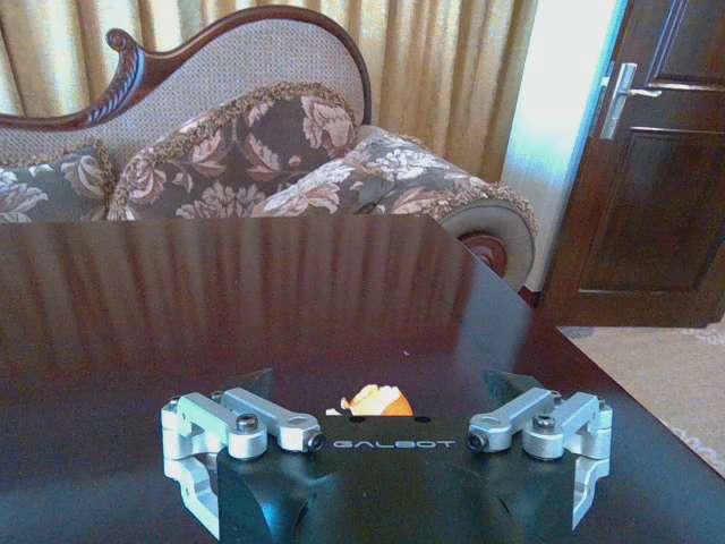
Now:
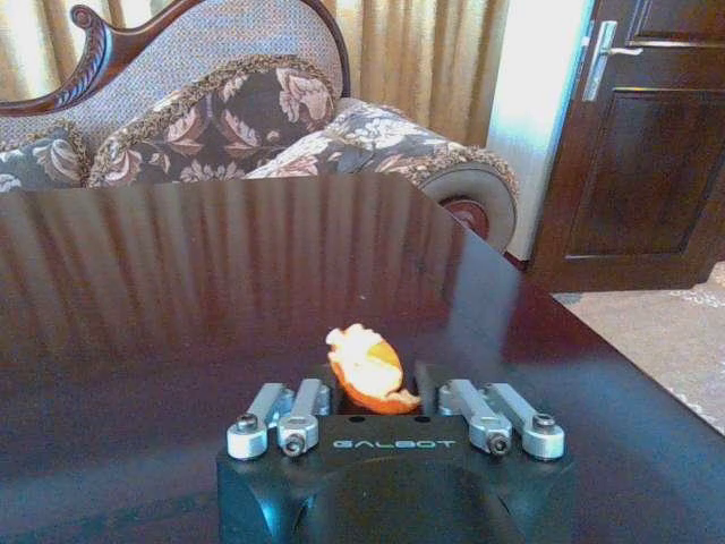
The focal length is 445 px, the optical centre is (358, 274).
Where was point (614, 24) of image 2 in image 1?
[634, 66]
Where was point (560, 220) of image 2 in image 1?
[574, 254]
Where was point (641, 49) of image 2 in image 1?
[660, 91]
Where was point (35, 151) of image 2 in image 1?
[63, 166]
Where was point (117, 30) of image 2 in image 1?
[149, 53]
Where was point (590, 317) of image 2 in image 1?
[601, 353]
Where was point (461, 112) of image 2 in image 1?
[478, 141]
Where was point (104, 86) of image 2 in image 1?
[133, 106]
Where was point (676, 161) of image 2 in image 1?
[693, 201]
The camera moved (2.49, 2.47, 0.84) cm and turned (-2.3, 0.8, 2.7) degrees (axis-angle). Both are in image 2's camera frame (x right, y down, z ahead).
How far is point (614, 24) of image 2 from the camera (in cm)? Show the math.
Match in image 1: (634, 66)
Lens distortion: small
Corrected for the turn = (634, 66) rotated by (2.3, -0.8, -2.7) degrees = (620, 33)
Parallax in y = 33 − 24 = 9 px, too small to triangulate
Depth by eye ≈ 137.1 cm
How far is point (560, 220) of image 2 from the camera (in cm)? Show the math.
Match in image 1: (574, 254)
Lens distortion: small
Corrected for the turn = (574, 254) rotated by (2.3, -0.8, -2.7) degrees = (565, 226)
Parallax in y = 226 − 220 = 6 px, too small to triangulate
Depth by eye ≈ 170.3 cm
